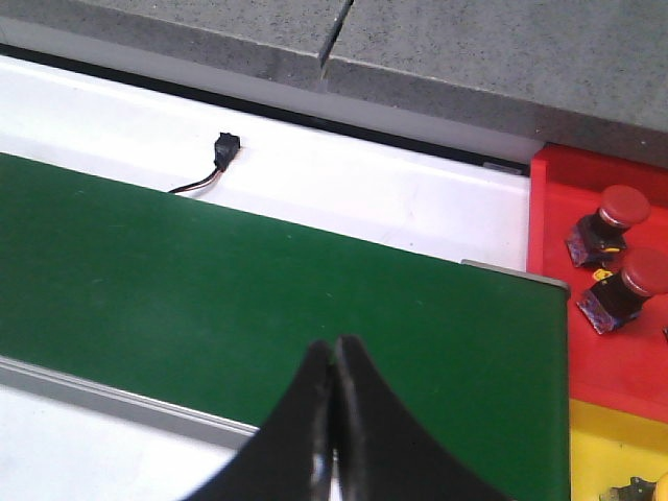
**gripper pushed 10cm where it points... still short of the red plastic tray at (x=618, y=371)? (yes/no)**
Yes

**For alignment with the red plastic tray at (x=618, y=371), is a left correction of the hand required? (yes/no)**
No

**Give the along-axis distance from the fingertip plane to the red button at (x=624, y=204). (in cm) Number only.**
27.8

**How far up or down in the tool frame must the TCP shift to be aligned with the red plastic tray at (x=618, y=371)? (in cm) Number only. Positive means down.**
16.0

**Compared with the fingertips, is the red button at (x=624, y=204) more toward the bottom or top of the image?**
Top

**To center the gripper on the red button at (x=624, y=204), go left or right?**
right

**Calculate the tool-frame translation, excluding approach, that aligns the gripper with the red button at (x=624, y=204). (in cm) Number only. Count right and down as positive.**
22.3, 4.2

